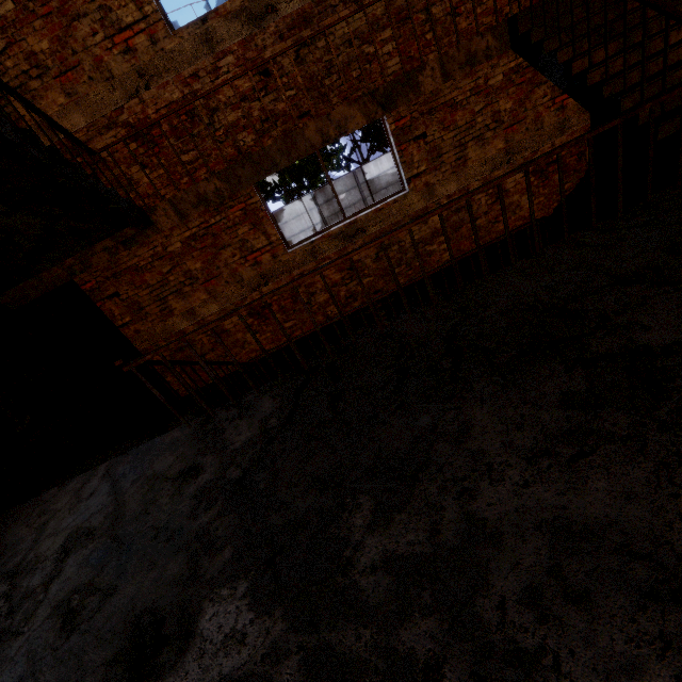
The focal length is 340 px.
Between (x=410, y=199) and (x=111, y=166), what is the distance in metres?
5.20

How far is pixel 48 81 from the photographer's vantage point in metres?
4.95

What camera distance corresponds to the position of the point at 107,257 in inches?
185

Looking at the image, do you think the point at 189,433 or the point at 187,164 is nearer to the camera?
the point at 189,433

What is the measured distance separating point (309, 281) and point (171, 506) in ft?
17.0

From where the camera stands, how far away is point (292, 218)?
21.8 meters

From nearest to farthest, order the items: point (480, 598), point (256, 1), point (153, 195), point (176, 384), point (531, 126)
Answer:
point (480, 598) < point (256, 1) < point (153, 195) < point (531, 126) < point (176, 384)

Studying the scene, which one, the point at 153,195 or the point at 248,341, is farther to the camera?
the point at 248,341

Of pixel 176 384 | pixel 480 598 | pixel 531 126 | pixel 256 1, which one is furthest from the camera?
pixel 176 384

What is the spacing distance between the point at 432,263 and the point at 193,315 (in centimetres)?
511

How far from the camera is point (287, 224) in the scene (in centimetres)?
2184

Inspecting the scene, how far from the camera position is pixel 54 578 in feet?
7.88

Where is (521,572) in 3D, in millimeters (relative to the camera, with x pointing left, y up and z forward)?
(-712, -913, 1344)

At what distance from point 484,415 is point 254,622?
1.58m

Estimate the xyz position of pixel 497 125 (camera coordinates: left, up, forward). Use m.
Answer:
(-2.88, 3.97, 6.28)

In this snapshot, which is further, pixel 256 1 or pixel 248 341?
pixel 248 341

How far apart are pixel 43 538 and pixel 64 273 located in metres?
3.46

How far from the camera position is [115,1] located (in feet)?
15.4

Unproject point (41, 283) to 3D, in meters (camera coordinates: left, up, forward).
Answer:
(4.15, 0.79, 4.71)

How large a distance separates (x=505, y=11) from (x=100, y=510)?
860cm

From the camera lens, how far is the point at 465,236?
23.5 feet

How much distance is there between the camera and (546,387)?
6.44ft

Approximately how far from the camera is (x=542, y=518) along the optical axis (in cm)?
146
